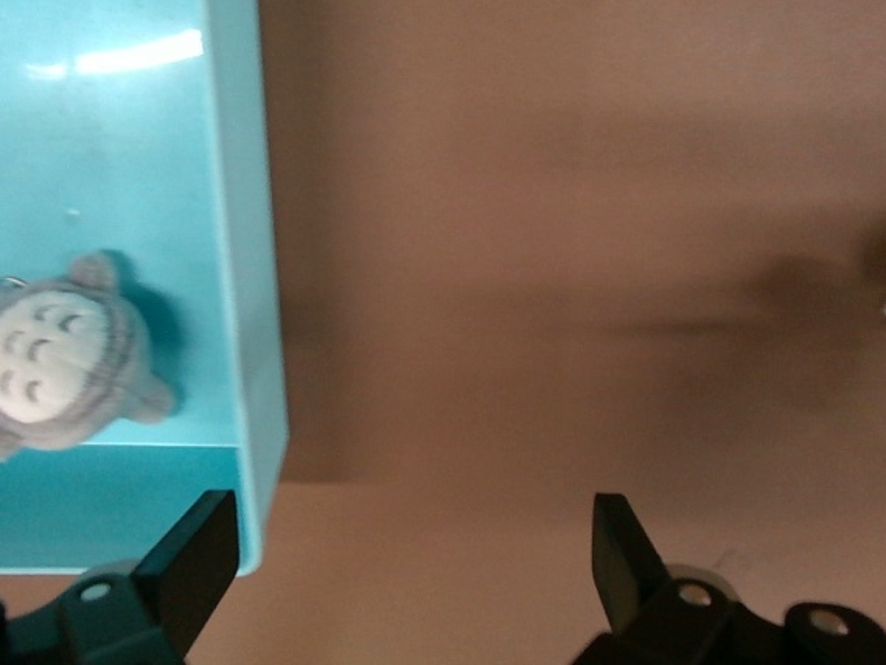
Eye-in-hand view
Getting the TCP in line with the small plush toy @ 55,353 takes 18.8 centimetres to the left and 2.3 centimetres up.
To line the gripper up with the blue container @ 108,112, it should move 17.3 centimetres to the left and 14.7 centimetres up.
Measured from the camera, the small plush toy @ 55,353 is 29.8 centimetres away.
The remaining forward travel before the fingers are even with the blue container is 16.7 centimetres.
